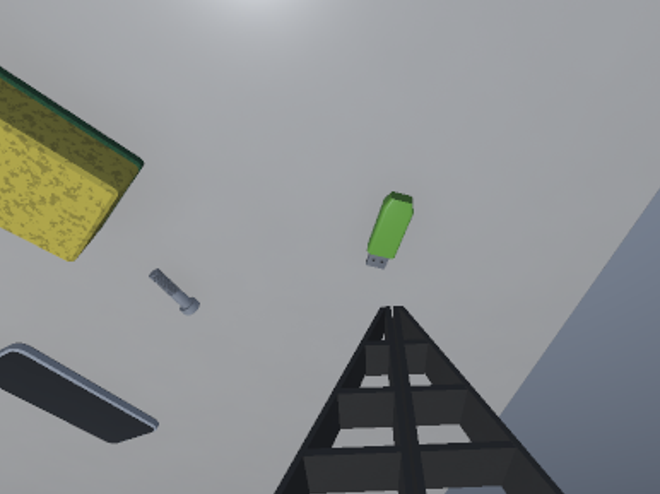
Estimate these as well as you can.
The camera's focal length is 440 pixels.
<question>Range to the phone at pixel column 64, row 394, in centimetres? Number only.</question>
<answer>40.4</answer>
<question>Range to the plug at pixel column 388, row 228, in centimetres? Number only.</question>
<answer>24.3</answer>
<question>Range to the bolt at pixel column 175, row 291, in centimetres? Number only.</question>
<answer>30.1</answer>
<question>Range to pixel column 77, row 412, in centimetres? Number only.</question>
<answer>42.5</answer>
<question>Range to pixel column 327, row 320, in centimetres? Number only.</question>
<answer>31.7</answer>
